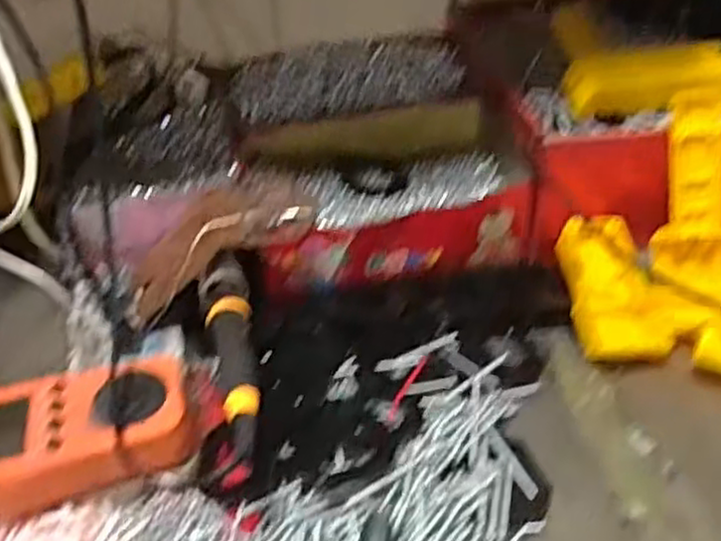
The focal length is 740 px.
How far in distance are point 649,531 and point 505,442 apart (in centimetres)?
9.0

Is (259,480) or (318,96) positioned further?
(318,96)

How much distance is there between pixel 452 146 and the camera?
0.638 m

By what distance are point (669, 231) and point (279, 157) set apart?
30.5 centimetres

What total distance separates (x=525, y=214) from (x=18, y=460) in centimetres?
36.7

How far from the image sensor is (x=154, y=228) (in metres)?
0.556

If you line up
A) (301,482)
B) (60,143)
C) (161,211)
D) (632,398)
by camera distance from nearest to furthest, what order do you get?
(301,482)
(632,398)
(161,211)
(60,143)

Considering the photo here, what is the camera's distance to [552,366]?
50.0 cm

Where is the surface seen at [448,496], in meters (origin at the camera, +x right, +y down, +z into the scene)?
(0.049, 0.125, 0.411)

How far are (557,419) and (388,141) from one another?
11.05 inches

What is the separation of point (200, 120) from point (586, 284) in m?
0.363

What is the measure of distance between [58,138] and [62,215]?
136 millimetres

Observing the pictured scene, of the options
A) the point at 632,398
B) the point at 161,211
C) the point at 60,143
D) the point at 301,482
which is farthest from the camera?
the point at 60,143

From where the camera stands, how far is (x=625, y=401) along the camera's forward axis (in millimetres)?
478

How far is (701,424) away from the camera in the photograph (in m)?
0.466

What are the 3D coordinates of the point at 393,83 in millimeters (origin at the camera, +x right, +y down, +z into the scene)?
(30, -169, 669)

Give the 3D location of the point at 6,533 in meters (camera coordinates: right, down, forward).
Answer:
(-0.196, 0.145, 0.410)

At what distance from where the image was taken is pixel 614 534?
0.405 metres

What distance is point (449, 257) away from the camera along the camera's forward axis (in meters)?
0.537

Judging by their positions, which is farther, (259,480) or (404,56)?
(404,56)

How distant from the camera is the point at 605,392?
0.482 m

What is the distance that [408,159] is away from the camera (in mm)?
641

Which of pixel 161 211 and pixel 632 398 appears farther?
pixel 161 211
